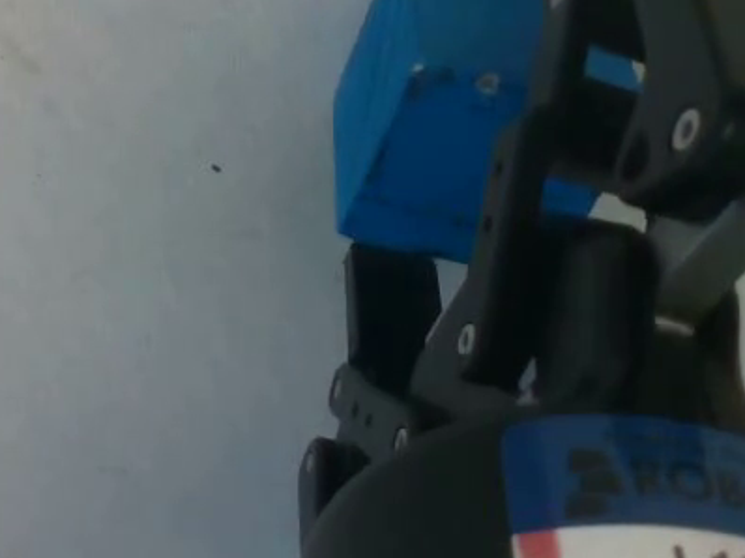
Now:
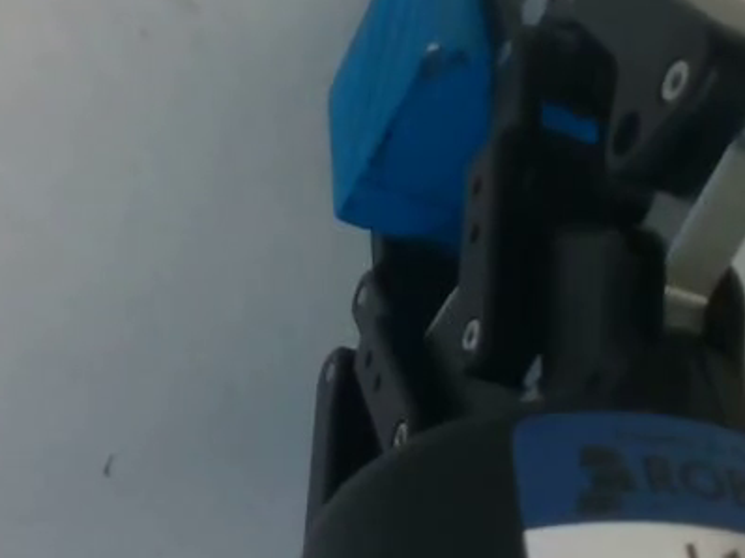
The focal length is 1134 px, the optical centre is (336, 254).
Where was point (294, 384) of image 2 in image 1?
[212, 471]
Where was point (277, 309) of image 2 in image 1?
[182, 394]
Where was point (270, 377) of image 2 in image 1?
[184, 465]
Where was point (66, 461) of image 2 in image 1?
out of view
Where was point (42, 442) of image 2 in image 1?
out of view
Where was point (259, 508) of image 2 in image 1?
out of view
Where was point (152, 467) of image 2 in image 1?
out of view
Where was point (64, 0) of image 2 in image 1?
out of view
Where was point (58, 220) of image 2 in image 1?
out of view
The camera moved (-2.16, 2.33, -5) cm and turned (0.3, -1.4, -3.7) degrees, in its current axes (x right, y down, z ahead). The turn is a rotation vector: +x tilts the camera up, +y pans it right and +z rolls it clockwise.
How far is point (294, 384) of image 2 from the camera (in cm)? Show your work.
Match in image 1: (212, 471)
Lens distortion: small
With the camera's turn undone = (212, 471) rotated by (-0.3, 1.4, 3.7) degrees = (226, 469)
Disparity in y = 469 - 384 = 85 px
Pixels from centre = 469 - 254 = 215 px
Depth = (focal length * move down - pixels from centre * move ahead) / disparity = (1134 * 2.33 - 215 * (-5)) / 85 = (2642.22 - (-1075)) / 85 = 3717.22 / 85 = 43.7 cm
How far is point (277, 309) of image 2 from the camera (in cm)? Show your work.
Match in image 1: (182, 394)
Lens distortion: small
With the camera's turn undone = (182, 394) rotated by (-0.3, 1.4, 3.7) degrees = (201, 390)
Disparity in y = 390 - 309 = 81 px
Pixels from centre = 390 - 254 = 136 px
Depth = (focal length * move down - pixels from centre * move ahead) / disparity = (1134 * 2.33 - 136 * (-5)) / 81 = (2642.22 - (-680)) / 81 = 3322.22 / 81 = 41.0 cm
